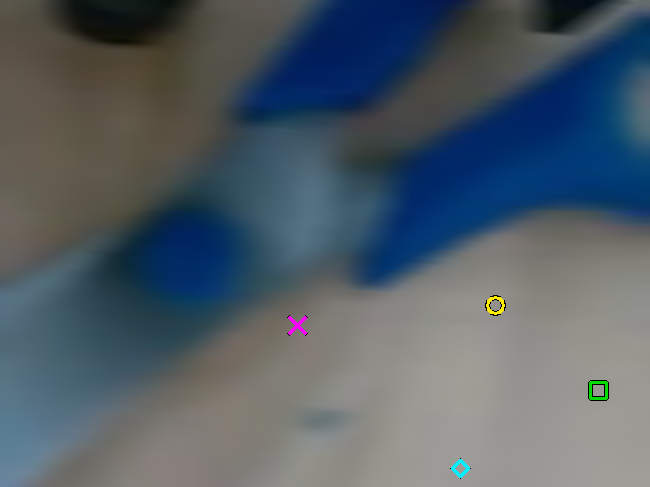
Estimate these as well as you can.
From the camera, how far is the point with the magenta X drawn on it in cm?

9.6

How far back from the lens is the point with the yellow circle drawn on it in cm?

9.7

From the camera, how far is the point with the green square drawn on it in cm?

9.5

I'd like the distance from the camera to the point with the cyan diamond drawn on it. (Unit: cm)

9.3

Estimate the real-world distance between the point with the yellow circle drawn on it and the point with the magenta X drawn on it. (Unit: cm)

2.3

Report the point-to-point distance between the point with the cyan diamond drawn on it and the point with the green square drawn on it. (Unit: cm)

1.9

